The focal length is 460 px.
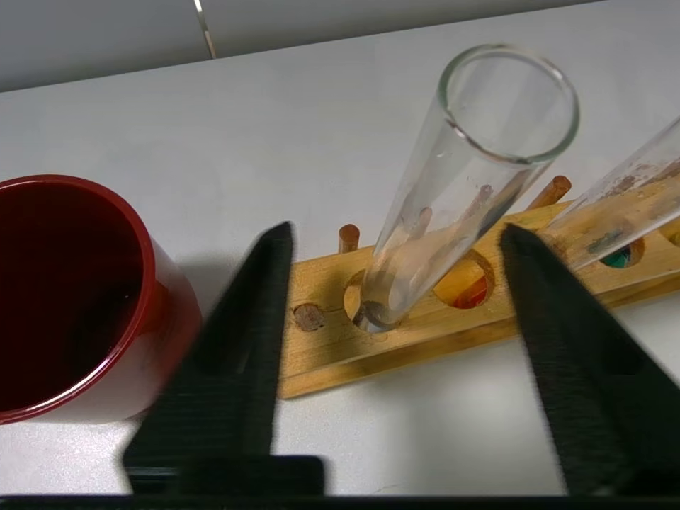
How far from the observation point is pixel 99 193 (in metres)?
0.159

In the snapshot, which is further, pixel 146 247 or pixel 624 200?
pixel 146 247

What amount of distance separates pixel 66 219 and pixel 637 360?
0.190 metres

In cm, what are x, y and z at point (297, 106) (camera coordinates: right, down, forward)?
(-2.6, -9.4, 28.8)

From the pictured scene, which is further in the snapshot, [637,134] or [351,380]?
[637,134]

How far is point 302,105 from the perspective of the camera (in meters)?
0.289

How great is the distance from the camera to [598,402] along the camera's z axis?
6.9cm

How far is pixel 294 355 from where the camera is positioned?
0.470ft

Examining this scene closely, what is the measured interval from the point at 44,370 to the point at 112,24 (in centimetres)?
19.7

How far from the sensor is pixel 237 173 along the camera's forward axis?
0.883 feet

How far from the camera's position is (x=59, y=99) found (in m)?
0.288

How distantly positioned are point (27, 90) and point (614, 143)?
37.1cm

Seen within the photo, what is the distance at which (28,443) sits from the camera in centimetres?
21.5

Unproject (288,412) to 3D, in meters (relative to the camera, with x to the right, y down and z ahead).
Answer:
(-0.024, 0.075, 0.219)

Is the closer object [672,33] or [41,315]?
[41,315]

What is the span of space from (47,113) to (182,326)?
188 millimetres

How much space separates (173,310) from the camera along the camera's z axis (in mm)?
175
